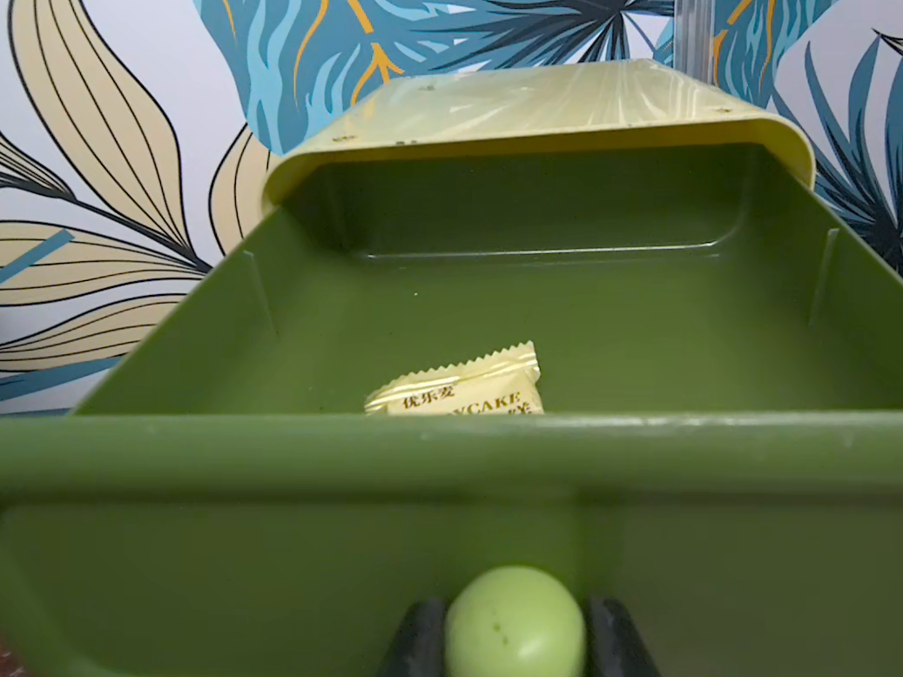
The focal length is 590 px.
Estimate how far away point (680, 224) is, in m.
0.257
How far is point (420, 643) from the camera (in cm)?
8.2
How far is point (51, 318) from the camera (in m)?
0.474
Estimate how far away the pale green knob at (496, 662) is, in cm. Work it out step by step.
Physical size: about 1.9 cm
Opposite edges: (445, 662), (584, 662)
Apparent size = 584 - 445 = 139 px
Depth = focal length * physical size / apparent size = 590 * 1.9 / 139 = 8.1 cm
